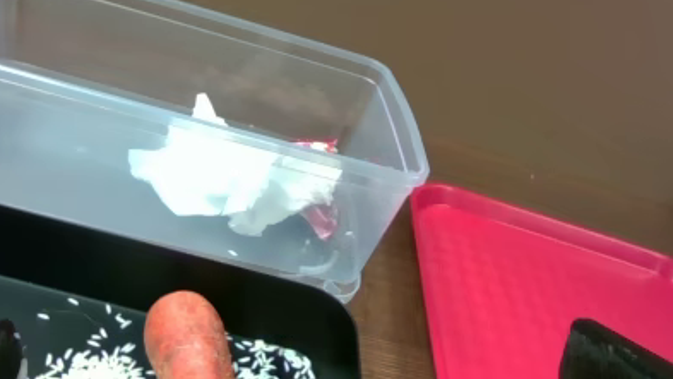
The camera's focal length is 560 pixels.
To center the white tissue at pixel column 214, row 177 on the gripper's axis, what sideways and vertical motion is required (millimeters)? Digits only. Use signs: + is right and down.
(-47, 84)
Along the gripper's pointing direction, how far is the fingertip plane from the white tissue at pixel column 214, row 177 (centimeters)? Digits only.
21.2
